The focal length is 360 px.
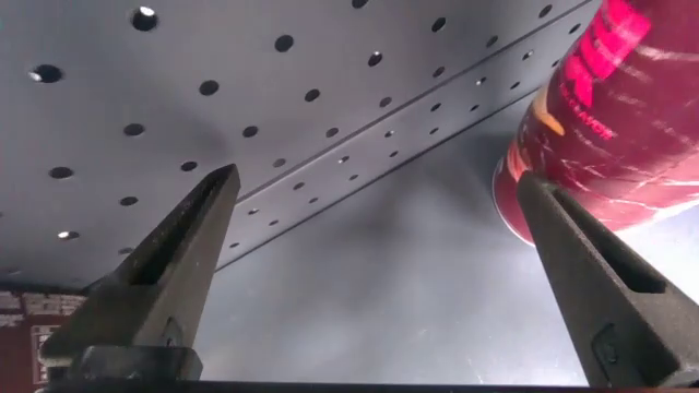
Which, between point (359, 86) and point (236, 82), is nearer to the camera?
point (236, 82)

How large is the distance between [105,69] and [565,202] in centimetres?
12.9

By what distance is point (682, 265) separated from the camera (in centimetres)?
16.7

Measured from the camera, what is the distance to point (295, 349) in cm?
18.6

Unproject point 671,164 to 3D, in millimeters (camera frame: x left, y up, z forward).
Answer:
(-81, 9, 91)

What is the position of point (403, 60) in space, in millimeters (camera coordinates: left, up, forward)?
(-20, 52, 133)

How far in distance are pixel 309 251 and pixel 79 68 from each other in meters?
0.137

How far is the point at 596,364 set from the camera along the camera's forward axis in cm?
8.4

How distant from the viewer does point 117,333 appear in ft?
0.217

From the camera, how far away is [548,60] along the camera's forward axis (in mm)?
182

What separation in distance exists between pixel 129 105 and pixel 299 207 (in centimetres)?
10.4

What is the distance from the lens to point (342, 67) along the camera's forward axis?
0.405 ft

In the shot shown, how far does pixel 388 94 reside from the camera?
0.146 m

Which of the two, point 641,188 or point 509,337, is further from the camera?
point 509,337

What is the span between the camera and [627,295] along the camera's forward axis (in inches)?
2.92

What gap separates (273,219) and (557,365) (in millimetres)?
153

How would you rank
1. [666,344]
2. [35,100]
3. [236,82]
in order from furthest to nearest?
[236,82]
[35,100]
[666,344]
